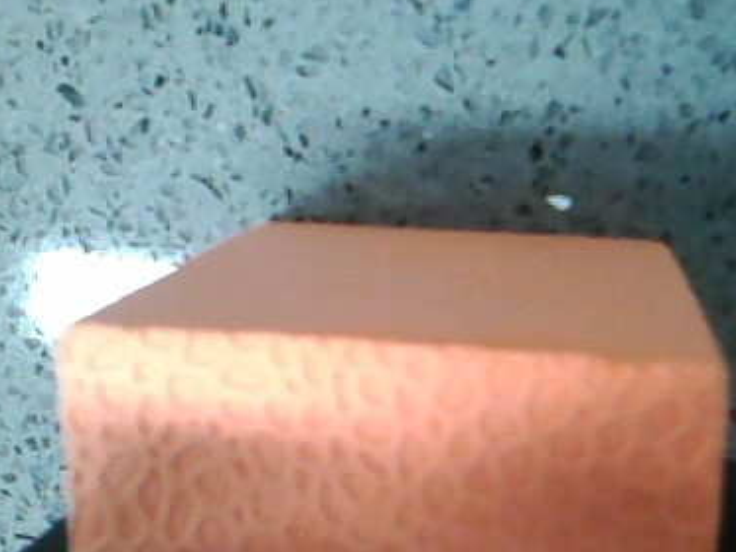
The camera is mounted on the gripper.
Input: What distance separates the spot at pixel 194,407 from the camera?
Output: Approx. 89 millimetres
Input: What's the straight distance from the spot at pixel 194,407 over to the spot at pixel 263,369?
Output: Approx. 7 millimetres
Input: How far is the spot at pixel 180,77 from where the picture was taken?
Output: Approx. 148 millimetres
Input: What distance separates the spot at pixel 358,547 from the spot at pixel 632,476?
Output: Approx. 25 millimetres
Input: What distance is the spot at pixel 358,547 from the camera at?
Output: Approx. 88 millimetres
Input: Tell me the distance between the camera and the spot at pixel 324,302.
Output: Approx. 98 millimetres
